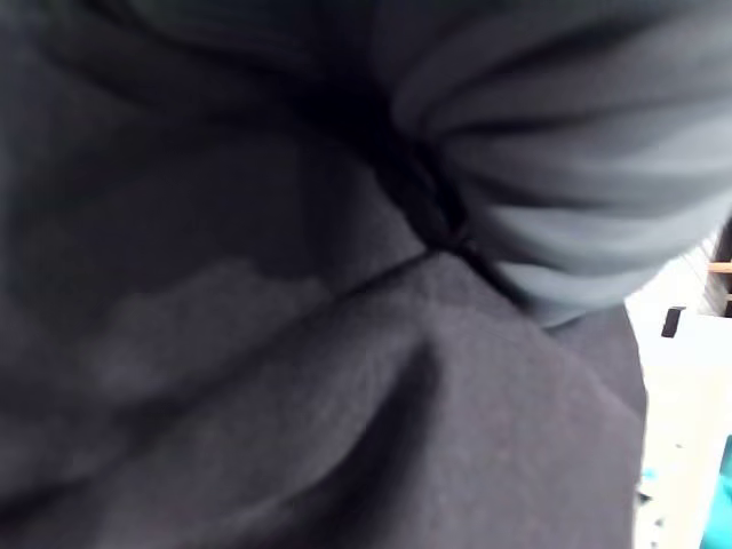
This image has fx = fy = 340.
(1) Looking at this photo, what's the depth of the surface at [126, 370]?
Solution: 7.2 cm.
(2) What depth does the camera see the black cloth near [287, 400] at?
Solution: 6.9 cm.
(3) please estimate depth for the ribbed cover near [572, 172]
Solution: 6.1 cm.
